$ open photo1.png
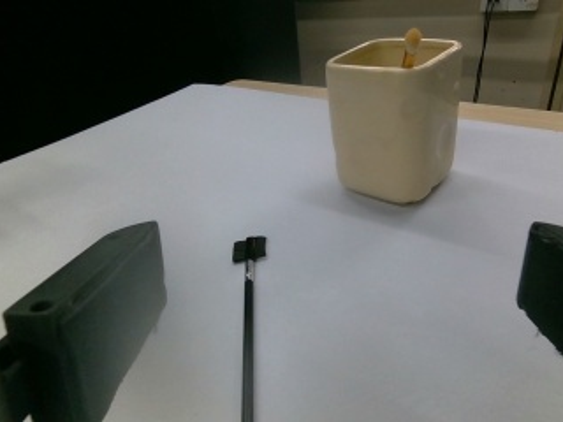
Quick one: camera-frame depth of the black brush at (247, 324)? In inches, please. Somewhere near 9.1in.
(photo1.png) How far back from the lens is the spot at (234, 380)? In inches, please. Roughly 8.1in from the viewpoint.
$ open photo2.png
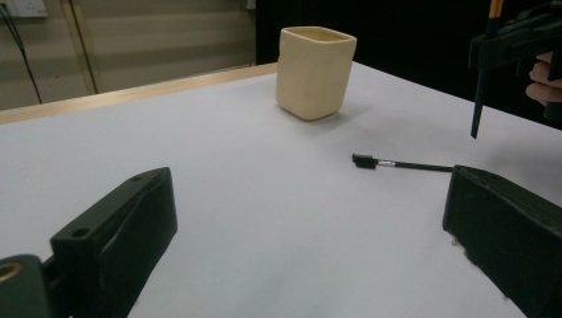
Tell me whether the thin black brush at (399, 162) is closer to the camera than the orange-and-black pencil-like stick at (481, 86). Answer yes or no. no
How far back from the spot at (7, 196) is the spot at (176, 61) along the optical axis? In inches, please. by 51.8in
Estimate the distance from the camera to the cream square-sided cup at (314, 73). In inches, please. 14.3in.
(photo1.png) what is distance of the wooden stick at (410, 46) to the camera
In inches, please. Approximately 8.8in.
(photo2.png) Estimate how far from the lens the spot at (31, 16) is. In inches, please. Close to 41.7in.
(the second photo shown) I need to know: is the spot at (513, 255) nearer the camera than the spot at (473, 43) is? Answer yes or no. yes
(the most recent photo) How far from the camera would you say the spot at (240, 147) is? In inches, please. 13.3in from the camera.
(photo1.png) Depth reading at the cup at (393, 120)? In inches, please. 10.2in or so.
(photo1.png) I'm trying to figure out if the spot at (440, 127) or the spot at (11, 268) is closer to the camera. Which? The spot at (440, 127), I think.
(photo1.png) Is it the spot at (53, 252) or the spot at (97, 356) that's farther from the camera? I'd go with the spot at (53, 252).
